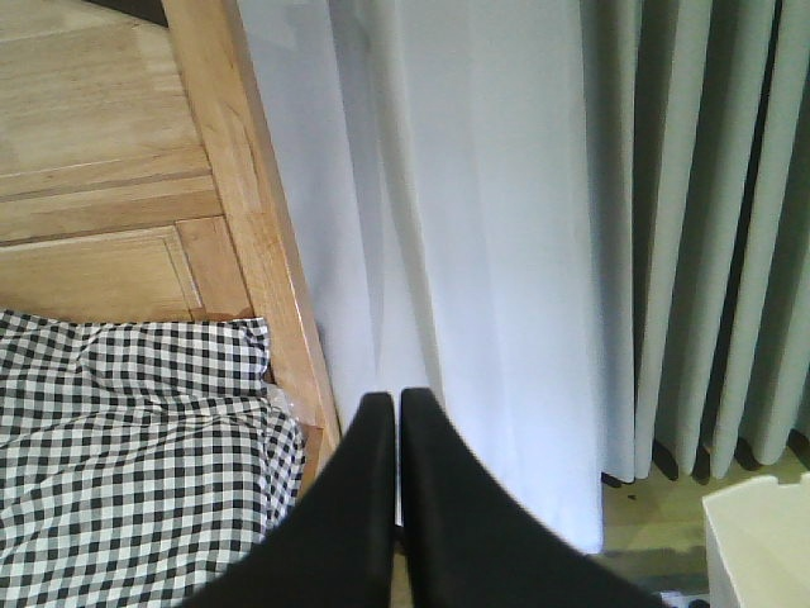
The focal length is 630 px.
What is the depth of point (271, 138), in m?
0.846
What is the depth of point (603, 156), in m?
0.924
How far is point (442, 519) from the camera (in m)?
0.075
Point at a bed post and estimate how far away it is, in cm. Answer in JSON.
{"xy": [206, 28], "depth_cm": 66.7}
